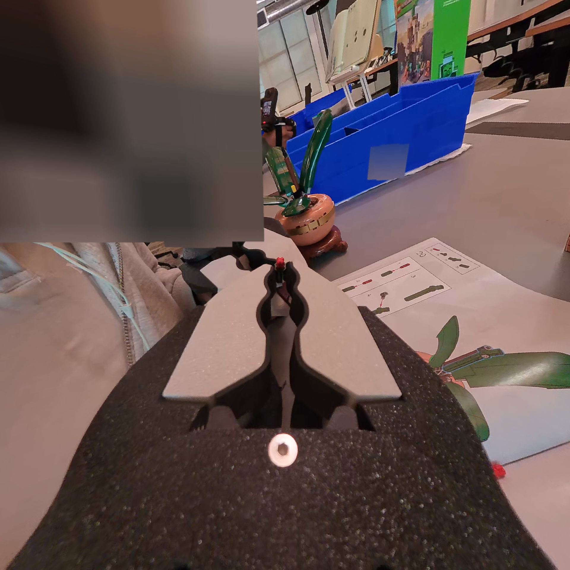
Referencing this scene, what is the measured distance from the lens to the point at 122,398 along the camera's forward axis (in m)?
0.06

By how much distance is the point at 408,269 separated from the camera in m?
0.26

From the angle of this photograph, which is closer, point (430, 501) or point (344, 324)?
point (430, 501)

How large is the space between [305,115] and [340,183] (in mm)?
1206

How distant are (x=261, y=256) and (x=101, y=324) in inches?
5.29

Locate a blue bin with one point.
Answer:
[401,139]

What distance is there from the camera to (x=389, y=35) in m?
4.69

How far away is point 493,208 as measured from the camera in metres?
0.28

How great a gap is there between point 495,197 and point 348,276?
208 mm

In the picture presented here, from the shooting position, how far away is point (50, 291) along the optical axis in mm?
164

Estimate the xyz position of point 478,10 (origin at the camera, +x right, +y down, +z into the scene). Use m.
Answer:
(3.110, -4.406, 3.839)

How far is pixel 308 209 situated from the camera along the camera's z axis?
0.29m

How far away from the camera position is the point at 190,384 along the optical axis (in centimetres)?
6.6

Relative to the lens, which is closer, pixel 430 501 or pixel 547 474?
pixel 430 501

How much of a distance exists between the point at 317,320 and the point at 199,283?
119mm

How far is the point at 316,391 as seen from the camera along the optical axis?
2.71 inches

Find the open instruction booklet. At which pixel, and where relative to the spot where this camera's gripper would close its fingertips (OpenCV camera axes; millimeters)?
(462, 308), offset (148, 30, 54)

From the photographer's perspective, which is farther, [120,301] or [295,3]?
[295,3]

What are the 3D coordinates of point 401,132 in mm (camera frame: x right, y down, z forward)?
(189, -248, 390)

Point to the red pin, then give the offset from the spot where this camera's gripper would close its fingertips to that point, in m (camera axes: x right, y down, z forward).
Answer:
(280, 263), offset (-0.001, -0.002, -0.012)
